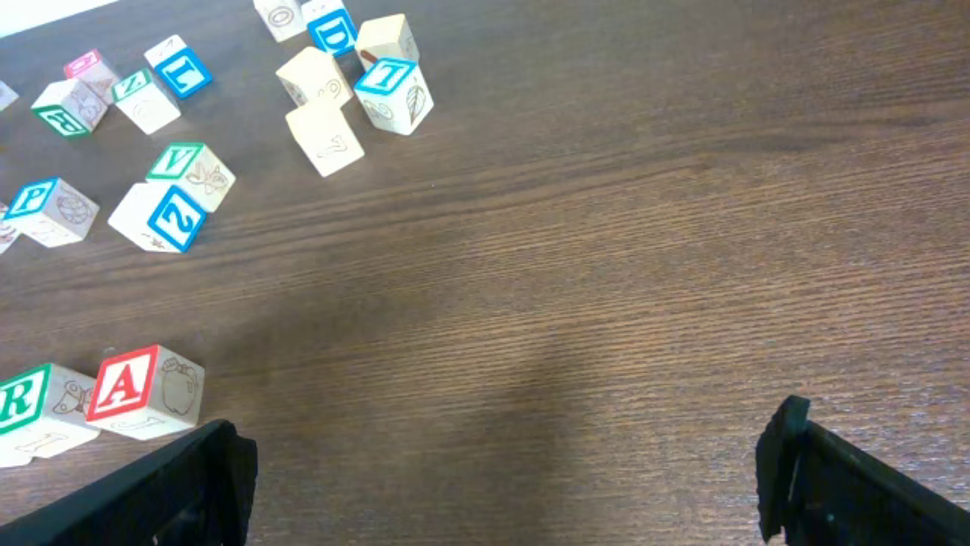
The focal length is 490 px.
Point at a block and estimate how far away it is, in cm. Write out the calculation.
Location: (146, 401)
Opposite edges: (136, 439), (161, 346)
Span in pixels = √((161 - 136)² + (439 - 346)²) = 96 px
True span ≈ 4.3 cm
Distance from the camera = focal length · true span / span in pixels = 490 · 4.3 / 96 = 21.9 cm
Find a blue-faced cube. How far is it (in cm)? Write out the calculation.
Location: (179, 69)
Opposite edges: (163, 78), (194, 54)
Span in pixels = √((194 - 163)² + (78 - 54)²) = 39 px
True span ≈ 3.0 cm
Distance from the camera = focal length · true span / span in pixels = 490 · 3.0 / 39 = 37.7 cm
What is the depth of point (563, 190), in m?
0.250
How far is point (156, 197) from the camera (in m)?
0.279
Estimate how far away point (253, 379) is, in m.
0.234
